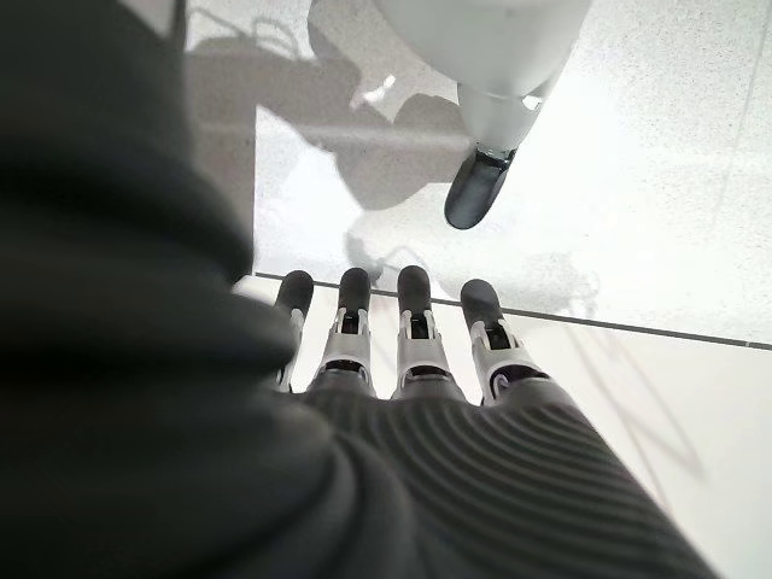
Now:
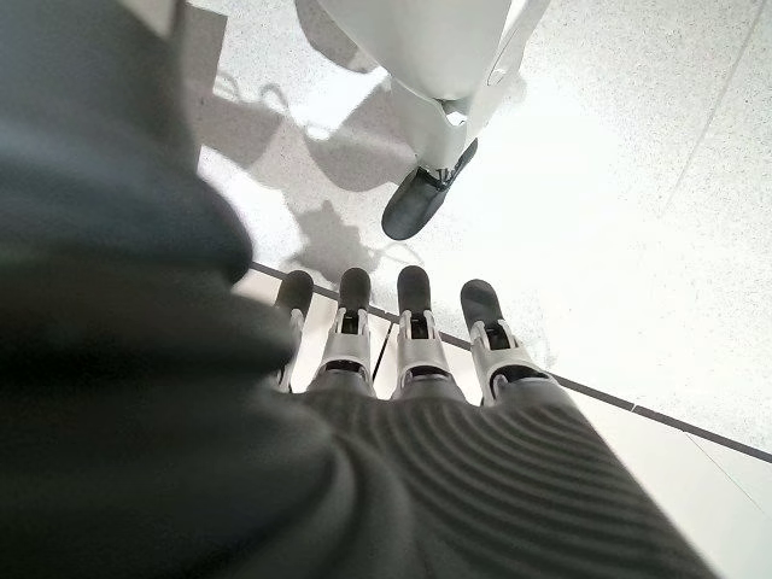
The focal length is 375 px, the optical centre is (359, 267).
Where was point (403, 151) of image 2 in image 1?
[455, 140]
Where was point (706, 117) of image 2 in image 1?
[758, 36]
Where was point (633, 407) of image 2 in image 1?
[748, 342]
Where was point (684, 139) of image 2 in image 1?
[741, 62]
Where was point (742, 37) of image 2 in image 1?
out of view
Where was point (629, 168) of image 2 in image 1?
[691, 103]
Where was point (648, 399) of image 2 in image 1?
[761, 332]
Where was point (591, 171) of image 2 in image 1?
[653, 115]
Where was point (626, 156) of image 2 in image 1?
[686, 92]
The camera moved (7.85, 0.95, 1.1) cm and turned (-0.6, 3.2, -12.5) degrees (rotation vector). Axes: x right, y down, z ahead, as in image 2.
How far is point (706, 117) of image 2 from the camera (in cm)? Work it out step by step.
In image 1: (758, 36)
Lens distortion: too large to triangulate
Estimated depth ≈ 48.7 cm
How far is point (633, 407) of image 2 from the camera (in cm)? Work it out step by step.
In image 1: (748, 342)
Lens distortion: too large to triangulate
Estimated depth ≈ 55.4 cm
